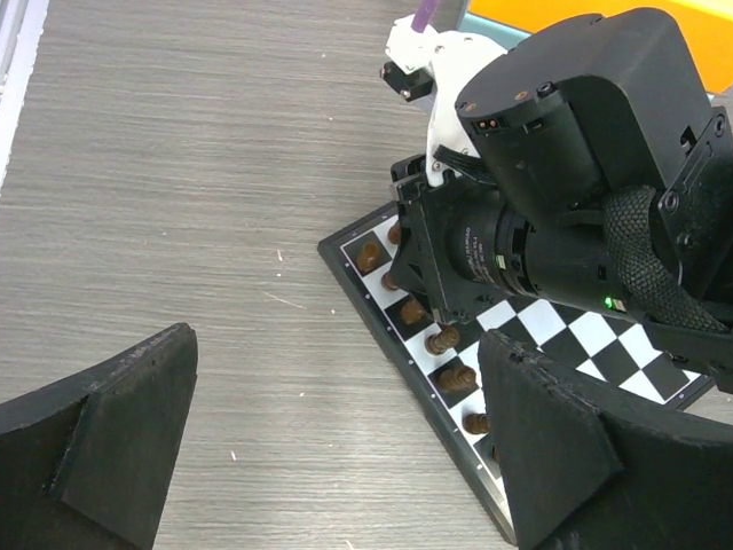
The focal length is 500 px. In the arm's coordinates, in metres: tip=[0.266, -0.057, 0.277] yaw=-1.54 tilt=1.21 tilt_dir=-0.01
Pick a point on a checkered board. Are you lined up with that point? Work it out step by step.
Checkered board: pixel (599, 344)
Going straight down, the gripper lands at: (307, 406)
Offset right in the image ≈ 0.245 m
Offset up in the image ≈ 0.050 m
Image right, in the arm's axes = (cos(yaw), sin(yaw)) = (cos(-1.54), sin(-1.54)) = (0.031, -1.000)
Image up, in the arm's axes = (-sin(yaw), cos(yaw)) = (1.000, 0.031)
Move = offset right · image right + offset up · image up = 0.245 · (0.031, -1.000) + 0.050 · (1.000, 0.031) = (0.058, -0.243) m
New position = tip + move = (0.266, -0.057) + (0.058, -0.243) = (0.324, -0.300) m
Length of the move = √(0.058² + (-0.243)²) = 0.250 m
Lined up (within 0.02 m)? 0.250 ≥ 0.02, so no
